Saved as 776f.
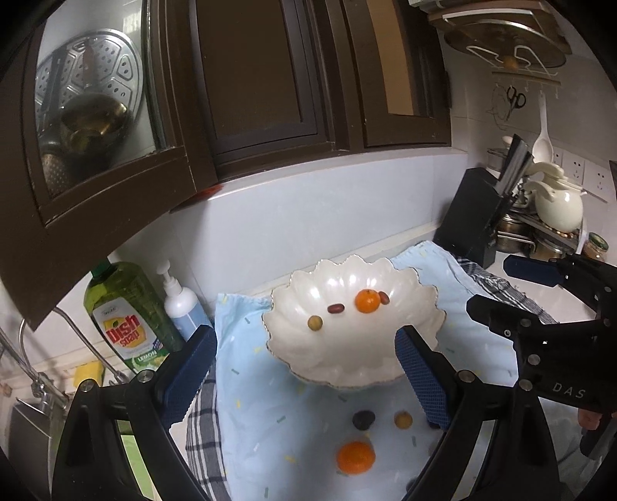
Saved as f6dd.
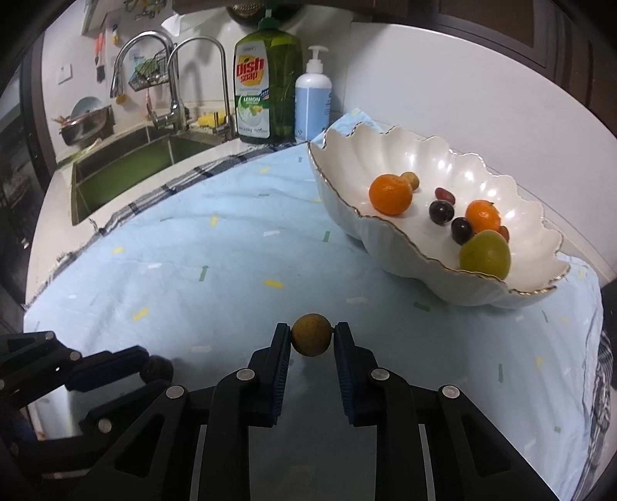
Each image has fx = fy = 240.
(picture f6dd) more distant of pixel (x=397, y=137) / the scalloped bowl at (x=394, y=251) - Pixel (x=397, y=137)
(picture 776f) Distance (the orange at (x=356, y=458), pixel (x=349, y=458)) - 0.8 centimetres
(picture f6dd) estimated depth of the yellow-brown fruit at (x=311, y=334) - 11.4 centimetres
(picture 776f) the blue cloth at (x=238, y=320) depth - 42.7 centimetres
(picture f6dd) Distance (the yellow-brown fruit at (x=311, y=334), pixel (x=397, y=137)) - 29.6 centimetres
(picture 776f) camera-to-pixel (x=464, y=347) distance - 31.2 centimetres
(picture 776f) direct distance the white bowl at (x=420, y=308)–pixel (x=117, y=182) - 45.3 centimetres
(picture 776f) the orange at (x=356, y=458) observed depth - 19.1 centimetres
